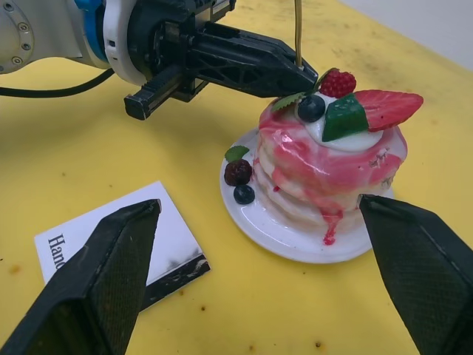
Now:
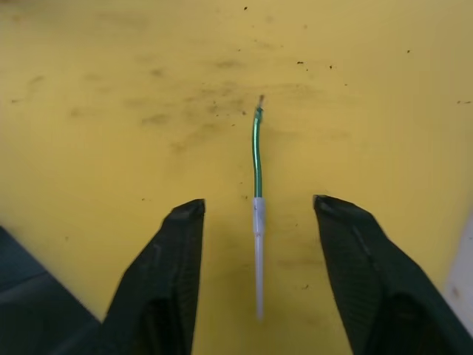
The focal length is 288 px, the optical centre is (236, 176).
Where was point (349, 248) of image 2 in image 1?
on the gripper
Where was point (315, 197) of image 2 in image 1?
on the gripper
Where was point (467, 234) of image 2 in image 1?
out of view
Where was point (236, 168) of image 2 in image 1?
out of view
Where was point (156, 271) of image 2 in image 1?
on the gripper
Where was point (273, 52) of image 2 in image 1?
out of view
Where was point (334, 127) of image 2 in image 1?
out of view
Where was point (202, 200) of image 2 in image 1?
on the gripper
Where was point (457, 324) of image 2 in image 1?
on the gripper
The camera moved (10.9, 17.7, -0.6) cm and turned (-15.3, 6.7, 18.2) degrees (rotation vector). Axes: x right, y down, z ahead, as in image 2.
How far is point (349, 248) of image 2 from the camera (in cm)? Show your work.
Same point in image 1: it moves with the camera, so can't triangulate
Estimated depth ≈ 7.2 cm
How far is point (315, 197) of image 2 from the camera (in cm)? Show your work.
Same point in image 1: it moves with the camera, so can't triangulate
Estimated depth ≈ 9.5 cm
